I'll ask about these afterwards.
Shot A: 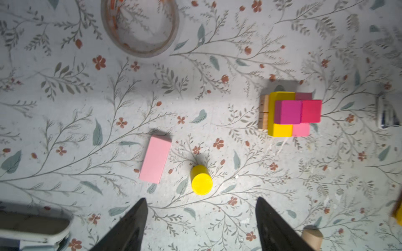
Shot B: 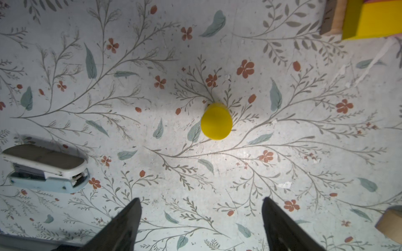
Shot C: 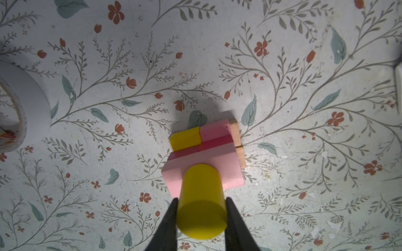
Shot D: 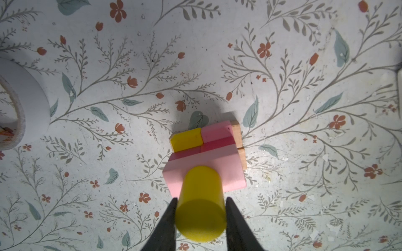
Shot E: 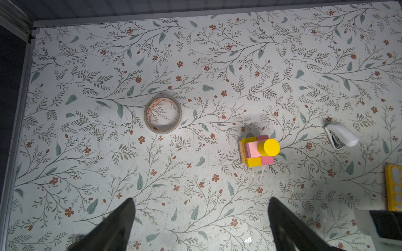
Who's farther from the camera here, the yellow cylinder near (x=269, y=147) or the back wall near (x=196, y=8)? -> the back wall
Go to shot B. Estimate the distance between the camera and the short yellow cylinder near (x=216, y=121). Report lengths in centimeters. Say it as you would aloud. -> thirteen centimetres
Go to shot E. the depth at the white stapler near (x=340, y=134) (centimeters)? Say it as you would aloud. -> thirty-two centimetres
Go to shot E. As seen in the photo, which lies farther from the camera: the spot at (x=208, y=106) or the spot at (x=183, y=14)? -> the spot at (x=183, y=14)
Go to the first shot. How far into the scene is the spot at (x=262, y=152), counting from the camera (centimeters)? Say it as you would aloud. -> twenty-four centimetres
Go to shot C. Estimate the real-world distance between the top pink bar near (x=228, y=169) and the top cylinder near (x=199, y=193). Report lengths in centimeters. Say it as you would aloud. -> three centimetres
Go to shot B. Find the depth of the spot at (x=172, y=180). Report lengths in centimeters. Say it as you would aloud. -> nineteen centimetres
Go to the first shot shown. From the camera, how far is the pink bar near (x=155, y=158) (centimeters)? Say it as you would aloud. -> twenty centimetres
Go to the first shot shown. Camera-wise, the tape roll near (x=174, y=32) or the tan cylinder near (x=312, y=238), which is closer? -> the tape roll
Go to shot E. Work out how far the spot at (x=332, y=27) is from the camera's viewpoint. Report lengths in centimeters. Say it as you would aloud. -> forty-two centimetres
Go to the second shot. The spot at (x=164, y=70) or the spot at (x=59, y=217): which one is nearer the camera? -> the spot at (x=164, y=70)
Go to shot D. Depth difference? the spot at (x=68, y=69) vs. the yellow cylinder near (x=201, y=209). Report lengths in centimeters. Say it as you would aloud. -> seven centimetres
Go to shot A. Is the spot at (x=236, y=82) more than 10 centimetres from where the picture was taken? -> yes
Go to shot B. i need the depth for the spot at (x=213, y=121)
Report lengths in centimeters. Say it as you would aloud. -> thirteen centimetres
